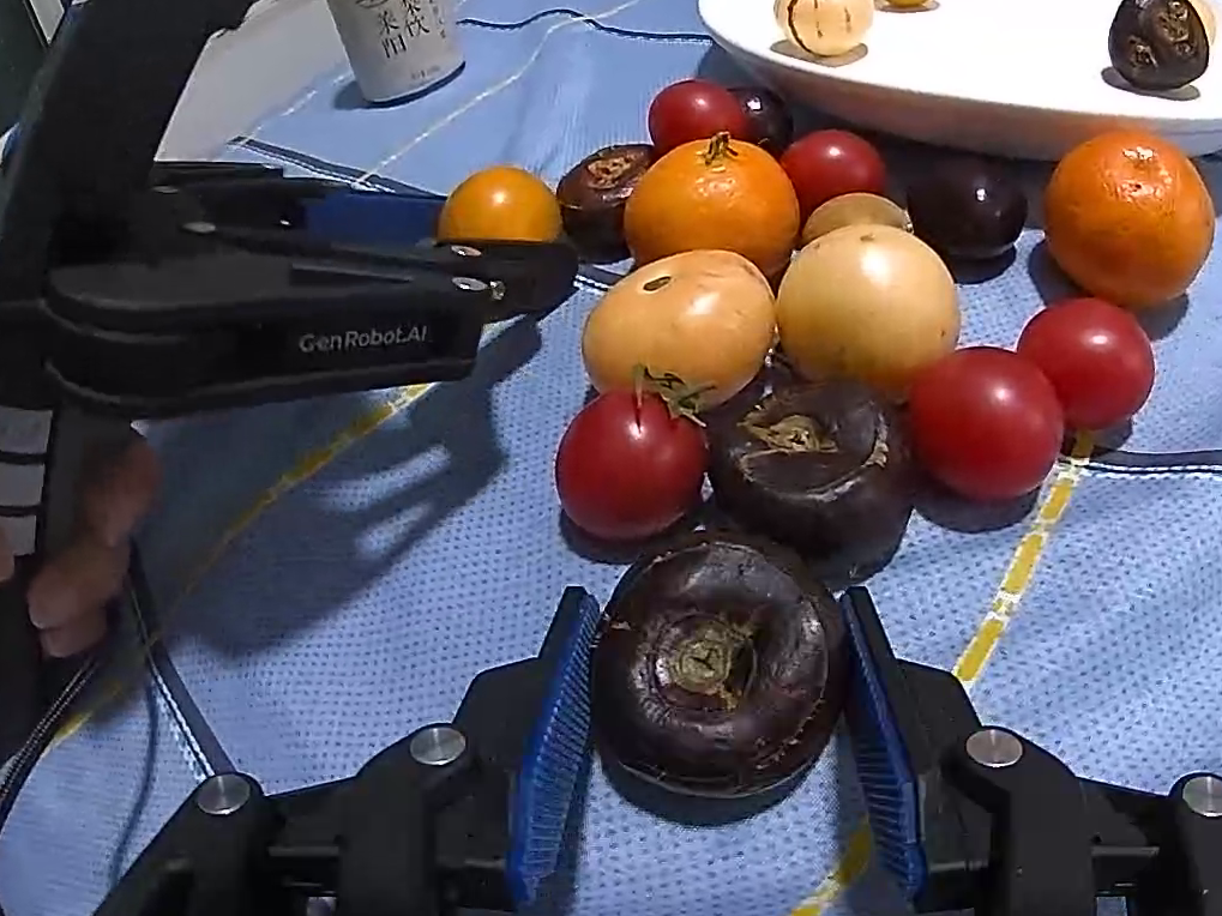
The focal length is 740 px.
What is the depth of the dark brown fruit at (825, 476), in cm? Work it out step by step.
Physical size ≈ 3.7 cm
Endpoints: (711, 480), (912, 473)
Size in the image = √((912 - 711)² + (480 - 473)²) = 201 px
Distance = focal length · physical size / size in the image = 740 · 3.7 / 201 = 13.6 cm
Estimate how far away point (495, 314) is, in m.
0.182
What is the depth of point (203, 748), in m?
0.123
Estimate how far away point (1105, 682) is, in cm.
11.4
